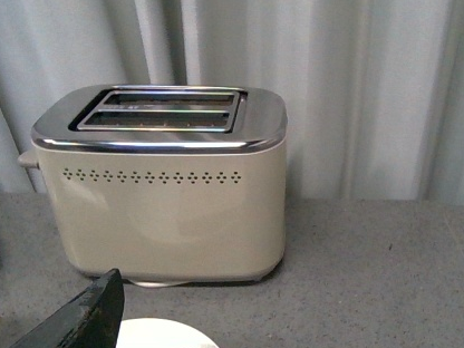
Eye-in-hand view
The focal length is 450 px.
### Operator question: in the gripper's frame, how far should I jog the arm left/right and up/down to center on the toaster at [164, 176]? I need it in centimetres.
It's 9.9 cm left and 13.4 cm down in the gripper's frame.

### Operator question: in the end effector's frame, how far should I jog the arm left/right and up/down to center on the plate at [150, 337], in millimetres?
The sideways and vertical offset from the gripper's axis to the plate at [150, 337] is 115 mm left and 274 mm down.

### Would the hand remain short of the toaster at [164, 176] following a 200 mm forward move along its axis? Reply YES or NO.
YES

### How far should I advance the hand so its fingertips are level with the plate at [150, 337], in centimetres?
It's 21.8 cm.

